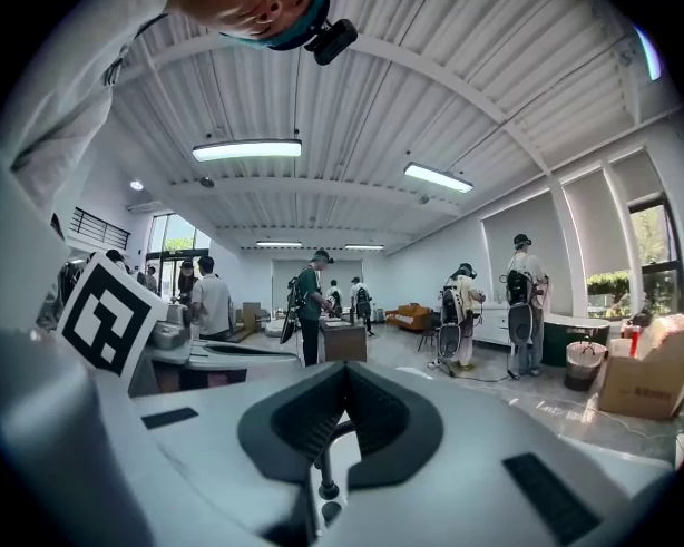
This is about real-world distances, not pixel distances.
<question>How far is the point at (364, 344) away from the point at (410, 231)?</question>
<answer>The 3D distance between the point at (364, 344) and the point at (410, 231) comes to 3.97 m.</answer>
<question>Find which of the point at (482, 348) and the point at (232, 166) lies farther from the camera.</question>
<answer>Of the point at (482, 348) and the point at (232, 166), the one with the larger depth is the point at (482, 348).</answer>
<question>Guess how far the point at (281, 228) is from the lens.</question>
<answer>Relative to the camera, the point at (281, 228) sits at a depth of 4.13 m.</answer>
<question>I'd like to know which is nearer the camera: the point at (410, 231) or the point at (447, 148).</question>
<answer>Comparing the point at (410, 231) with the point at (447, 148), the nearer to the camera is the point at (447, 148).</answer>
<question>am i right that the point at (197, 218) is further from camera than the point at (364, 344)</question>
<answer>Yep</answer>
